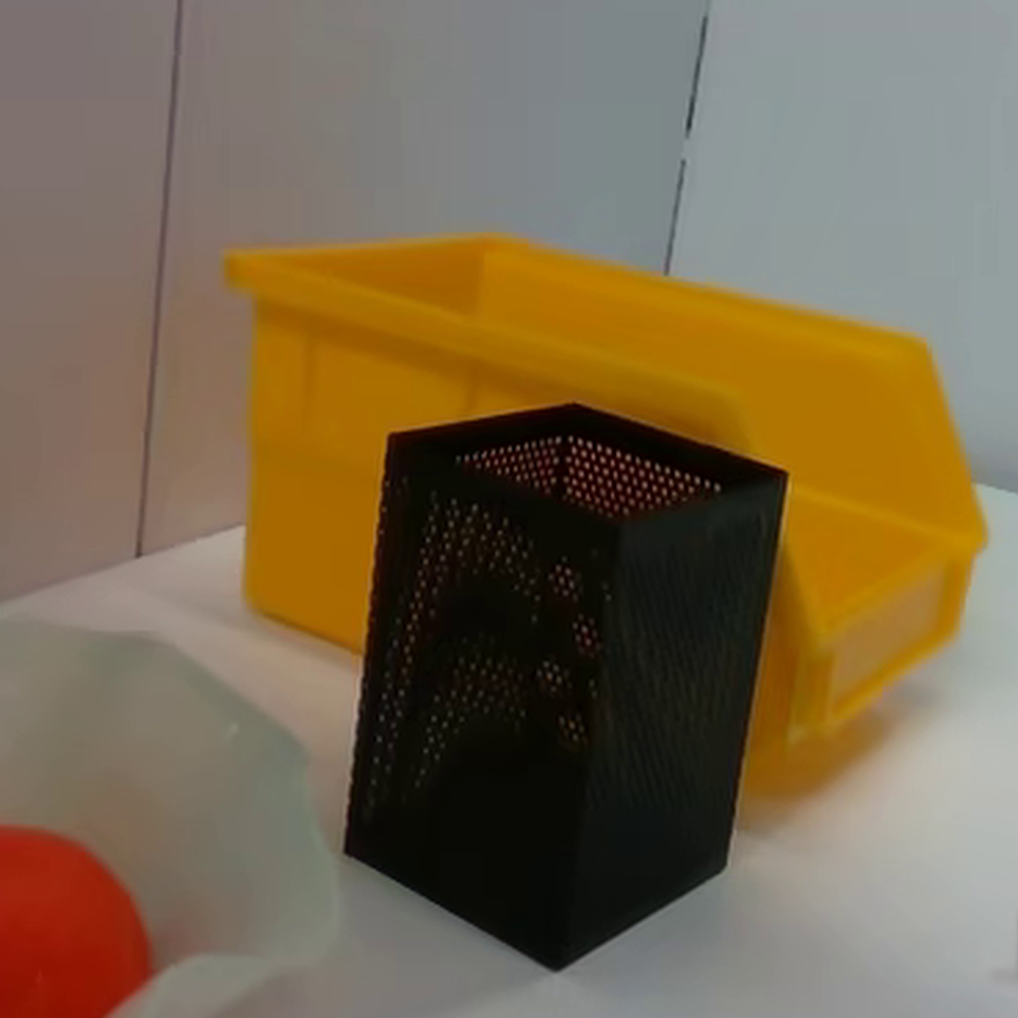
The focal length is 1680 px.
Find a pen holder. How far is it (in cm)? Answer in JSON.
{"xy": [574, 560], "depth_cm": 36.7}
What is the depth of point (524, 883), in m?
0.387
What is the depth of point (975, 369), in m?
0.873
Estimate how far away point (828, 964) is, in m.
0.406
